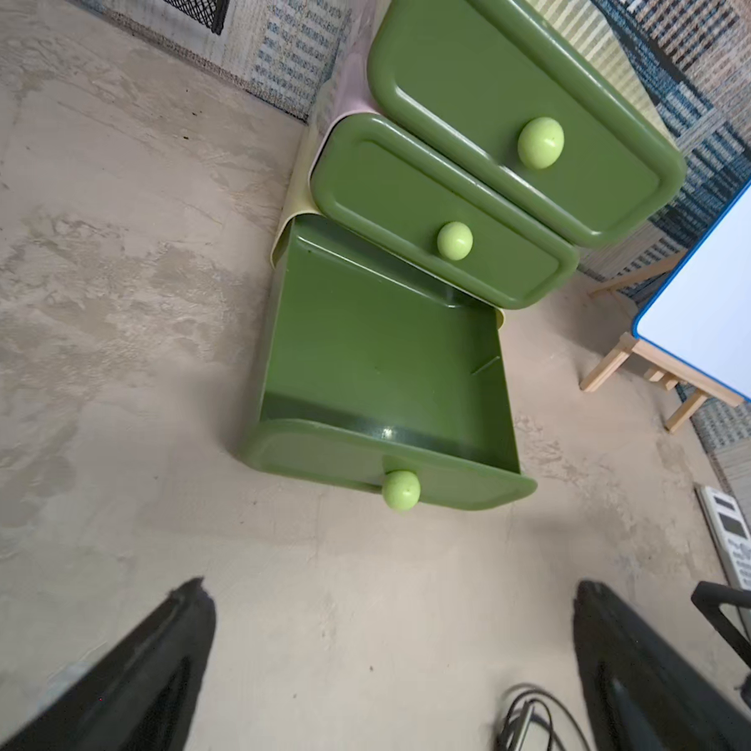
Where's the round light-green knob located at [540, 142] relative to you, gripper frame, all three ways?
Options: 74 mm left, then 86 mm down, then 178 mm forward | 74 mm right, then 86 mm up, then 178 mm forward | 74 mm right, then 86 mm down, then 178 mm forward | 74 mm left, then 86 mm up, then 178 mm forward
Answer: 74 mm right, then 86 mm up, then 178 mm forward
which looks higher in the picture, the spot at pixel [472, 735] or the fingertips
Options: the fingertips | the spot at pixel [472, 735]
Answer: the fingertips
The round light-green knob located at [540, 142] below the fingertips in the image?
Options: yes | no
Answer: no
